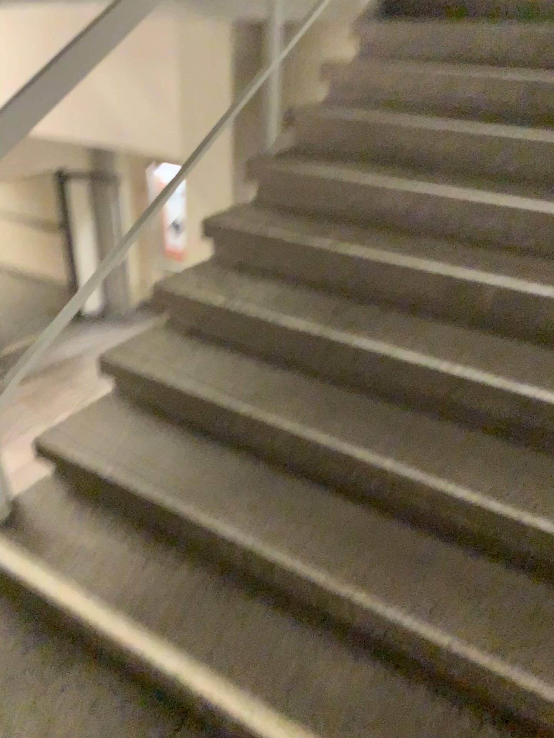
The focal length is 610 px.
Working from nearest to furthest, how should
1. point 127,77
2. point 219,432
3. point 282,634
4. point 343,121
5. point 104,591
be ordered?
point 282,634 → point 104,591 → point 219,432 → point 343,121 → point 127,77

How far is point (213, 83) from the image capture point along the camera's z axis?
344 cm

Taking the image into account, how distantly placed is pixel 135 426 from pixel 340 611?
0.84m

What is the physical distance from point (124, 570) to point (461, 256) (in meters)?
1.41

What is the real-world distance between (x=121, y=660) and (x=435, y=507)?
2.81ft

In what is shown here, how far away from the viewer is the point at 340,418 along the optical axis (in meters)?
1.71

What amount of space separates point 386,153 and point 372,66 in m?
0.53

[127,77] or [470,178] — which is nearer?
[470,178]

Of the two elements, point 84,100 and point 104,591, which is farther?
point 84,100

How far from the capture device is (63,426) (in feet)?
6.26

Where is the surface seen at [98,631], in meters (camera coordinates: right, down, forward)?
(-0.44, 0.66, 1.50)

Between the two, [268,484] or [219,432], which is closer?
[268,484]

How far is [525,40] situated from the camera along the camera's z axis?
2.42 metres

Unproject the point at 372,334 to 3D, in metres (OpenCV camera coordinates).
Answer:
(0.29, -0.08, 1.83)

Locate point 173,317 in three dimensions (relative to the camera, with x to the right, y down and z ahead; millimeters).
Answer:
(-355, -152, 2102)

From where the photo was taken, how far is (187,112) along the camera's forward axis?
139 inches

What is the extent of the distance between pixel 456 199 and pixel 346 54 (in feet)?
4.80

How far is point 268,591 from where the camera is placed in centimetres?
150

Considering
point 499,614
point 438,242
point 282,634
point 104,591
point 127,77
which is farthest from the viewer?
point 127,77

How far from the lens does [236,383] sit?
1.84 m

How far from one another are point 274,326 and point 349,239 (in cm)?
43

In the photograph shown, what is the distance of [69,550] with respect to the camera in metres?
1.69

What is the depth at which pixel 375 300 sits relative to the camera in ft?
6.45
